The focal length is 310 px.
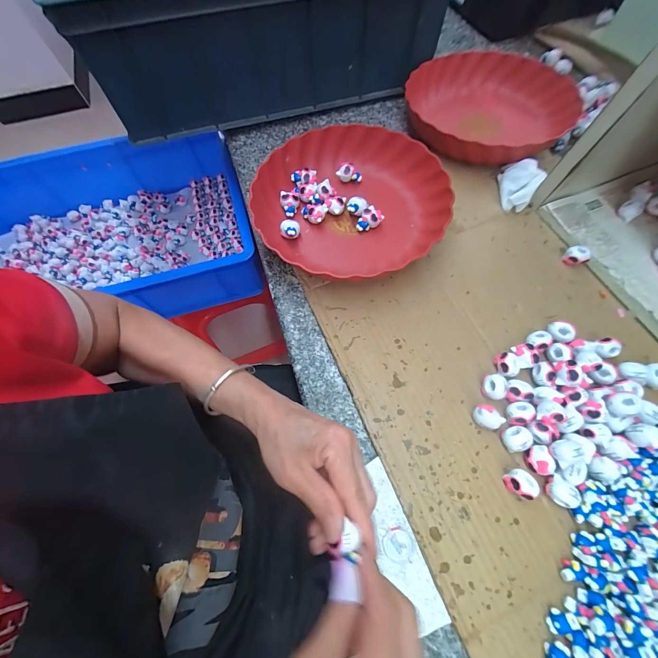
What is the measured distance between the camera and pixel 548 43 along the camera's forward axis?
1.876 feet

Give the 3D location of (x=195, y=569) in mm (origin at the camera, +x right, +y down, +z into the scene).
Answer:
(-113, 203, 257)

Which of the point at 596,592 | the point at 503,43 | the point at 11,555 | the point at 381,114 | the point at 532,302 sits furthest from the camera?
the point at 503,43

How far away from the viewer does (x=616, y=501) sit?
27.7 centimetres

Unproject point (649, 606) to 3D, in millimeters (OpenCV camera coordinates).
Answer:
(256, 221, 244)

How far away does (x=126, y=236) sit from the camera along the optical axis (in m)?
0.73

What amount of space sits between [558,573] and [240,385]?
322mm

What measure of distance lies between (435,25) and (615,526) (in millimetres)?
629

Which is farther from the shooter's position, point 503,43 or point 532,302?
point 503,43

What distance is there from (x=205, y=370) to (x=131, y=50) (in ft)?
1.38

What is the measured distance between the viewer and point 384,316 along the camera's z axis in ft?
1.19

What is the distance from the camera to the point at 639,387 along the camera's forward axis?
0.30 metres

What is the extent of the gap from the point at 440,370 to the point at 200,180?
2.524 ft

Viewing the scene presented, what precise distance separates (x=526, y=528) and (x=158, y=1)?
67.3cm

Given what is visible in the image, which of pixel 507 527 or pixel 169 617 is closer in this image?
pixel 169 617

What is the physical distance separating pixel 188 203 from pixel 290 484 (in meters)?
0.77

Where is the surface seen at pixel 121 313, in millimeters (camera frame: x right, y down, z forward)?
(-202, -15, 297)

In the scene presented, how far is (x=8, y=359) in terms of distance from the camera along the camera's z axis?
0.18 m

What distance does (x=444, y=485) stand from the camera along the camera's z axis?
290mm

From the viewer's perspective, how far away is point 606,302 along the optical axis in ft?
1.21

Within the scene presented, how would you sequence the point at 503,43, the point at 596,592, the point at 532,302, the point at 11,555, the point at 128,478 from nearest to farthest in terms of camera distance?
the point at 11,555 → the point at 128,478 → the point at 596,592 → the point at 532,302 → the point at 503,43

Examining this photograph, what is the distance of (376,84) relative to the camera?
48.8 cm

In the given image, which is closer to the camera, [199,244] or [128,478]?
[128,478]
